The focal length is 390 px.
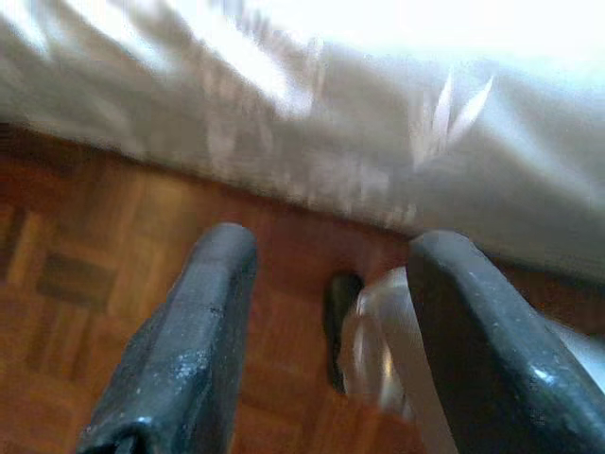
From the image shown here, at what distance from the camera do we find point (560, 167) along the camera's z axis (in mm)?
239

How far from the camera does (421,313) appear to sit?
3.87 inches

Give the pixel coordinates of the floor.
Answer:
(85, 273)

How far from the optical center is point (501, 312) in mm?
65

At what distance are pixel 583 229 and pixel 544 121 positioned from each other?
0.335 feet

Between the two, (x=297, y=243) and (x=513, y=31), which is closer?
(x=513, y=31)

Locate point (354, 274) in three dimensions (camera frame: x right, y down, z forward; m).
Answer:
(0.089, 0.083, 0.651)

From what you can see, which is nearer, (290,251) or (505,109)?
(505,109)

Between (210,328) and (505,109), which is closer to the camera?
(210,328)

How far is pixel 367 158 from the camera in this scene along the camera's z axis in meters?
0.27

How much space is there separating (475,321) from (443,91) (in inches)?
7.67

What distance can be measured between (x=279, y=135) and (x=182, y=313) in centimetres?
22.5

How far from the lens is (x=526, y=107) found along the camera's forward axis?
0.737 ft

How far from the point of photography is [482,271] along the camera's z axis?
0.246ft

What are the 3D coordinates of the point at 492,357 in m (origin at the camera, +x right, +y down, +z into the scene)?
(0.031, 0.021, 0.061)

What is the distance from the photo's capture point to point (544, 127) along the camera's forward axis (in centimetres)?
22.8

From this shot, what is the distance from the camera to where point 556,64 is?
0.713 feet

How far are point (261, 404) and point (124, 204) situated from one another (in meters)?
0.42
